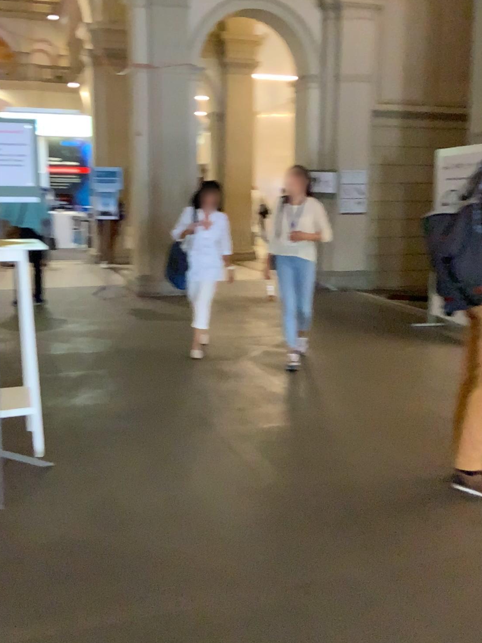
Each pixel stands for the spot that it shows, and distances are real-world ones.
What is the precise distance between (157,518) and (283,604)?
82 centimetres

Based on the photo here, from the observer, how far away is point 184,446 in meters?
4.05

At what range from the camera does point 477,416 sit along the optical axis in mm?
3485

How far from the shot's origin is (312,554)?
2883 millimetres

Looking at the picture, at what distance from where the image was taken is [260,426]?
439cm

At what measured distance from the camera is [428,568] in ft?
9.19

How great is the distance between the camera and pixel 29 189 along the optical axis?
11.0 feet

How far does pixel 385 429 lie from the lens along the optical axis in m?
4.34

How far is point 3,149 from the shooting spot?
3.27 meters

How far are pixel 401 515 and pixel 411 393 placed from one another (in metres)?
1.90

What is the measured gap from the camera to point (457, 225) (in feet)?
10.5

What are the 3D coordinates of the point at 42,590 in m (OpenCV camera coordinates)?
(-0.73, 0.99, 2.60)

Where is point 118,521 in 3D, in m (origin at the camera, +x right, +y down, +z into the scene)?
(-0.55, 0.89, 3.14)

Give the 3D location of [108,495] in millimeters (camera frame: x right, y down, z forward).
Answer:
(-640, 840, 3403)
